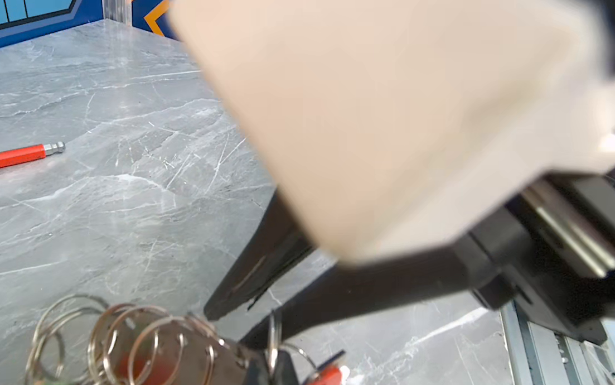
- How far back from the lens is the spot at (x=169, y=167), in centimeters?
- 39.2 centimeters
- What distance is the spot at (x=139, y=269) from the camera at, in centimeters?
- 29.1 centimeters
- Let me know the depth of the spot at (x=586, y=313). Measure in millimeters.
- 98 millimeters
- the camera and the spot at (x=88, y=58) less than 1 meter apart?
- yes
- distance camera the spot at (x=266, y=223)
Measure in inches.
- 4.4 inches
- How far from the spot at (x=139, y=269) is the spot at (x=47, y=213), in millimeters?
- 100 millimeters
